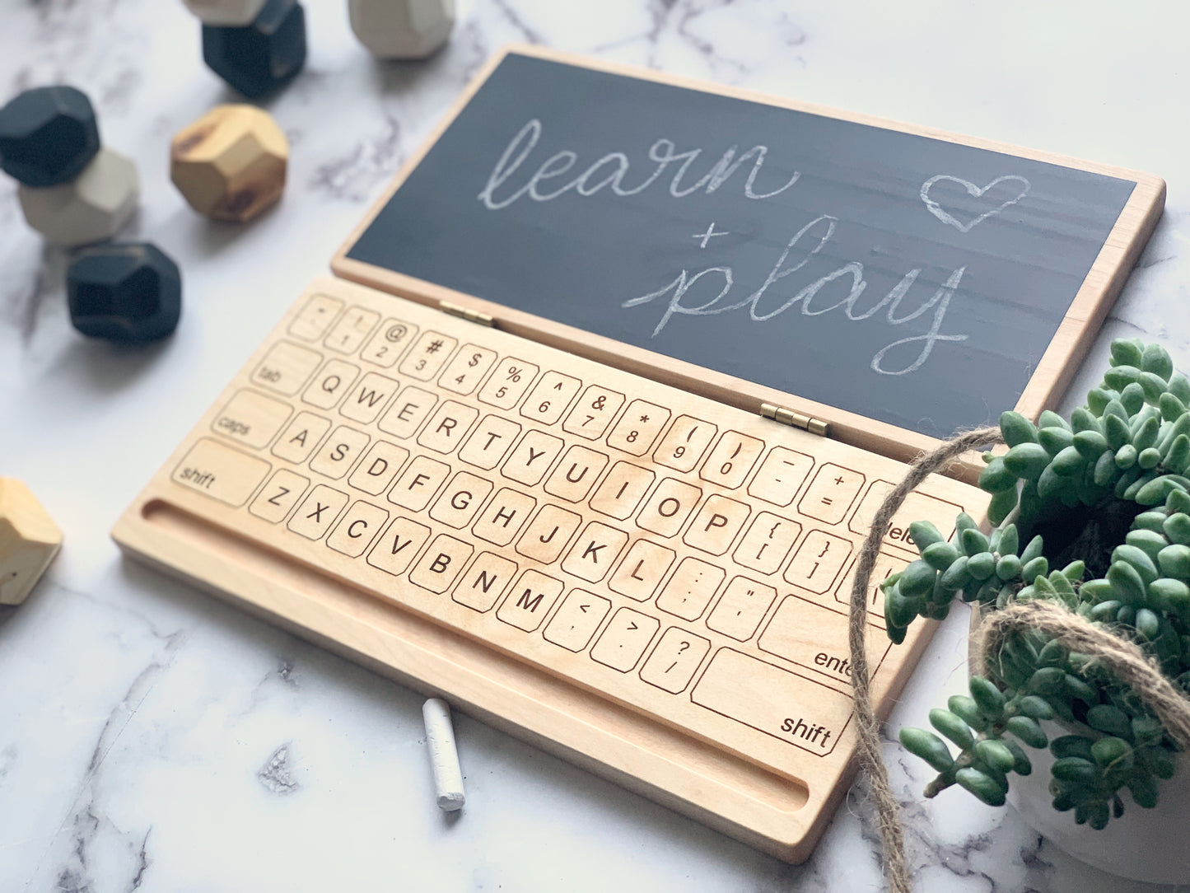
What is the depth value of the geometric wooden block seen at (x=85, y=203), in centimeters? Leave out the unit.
66.2

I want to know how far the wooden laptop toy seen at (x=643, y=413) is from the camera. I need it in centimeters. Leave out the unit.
54.6

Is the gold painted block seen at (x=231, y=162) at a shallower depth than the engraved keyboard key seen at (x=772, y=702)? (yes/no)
no

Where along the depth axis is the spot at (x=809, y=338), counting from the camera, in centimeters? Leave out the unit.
54.5

